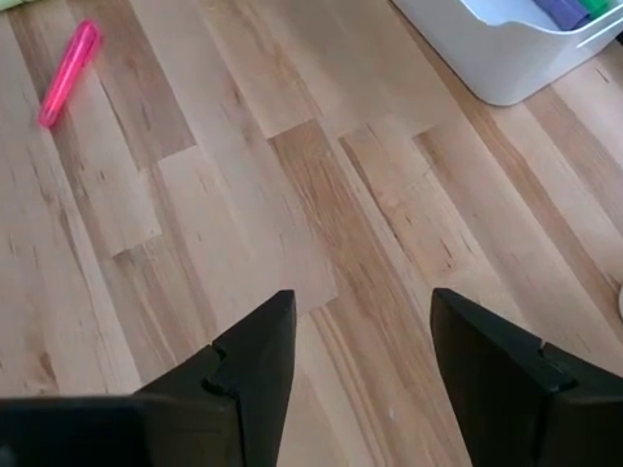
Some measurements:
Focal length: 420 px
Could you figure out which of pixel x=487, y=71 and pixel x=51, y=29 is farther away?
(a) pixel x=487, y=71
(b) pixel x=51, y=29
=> b
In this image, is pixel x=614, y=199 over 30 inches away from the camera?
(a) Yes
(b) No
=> b
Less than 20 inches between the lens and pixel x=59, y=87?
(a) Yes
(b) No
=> a
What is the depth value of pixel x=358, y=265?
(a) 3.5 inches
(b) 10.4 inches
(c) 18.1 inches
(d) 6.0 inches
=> b
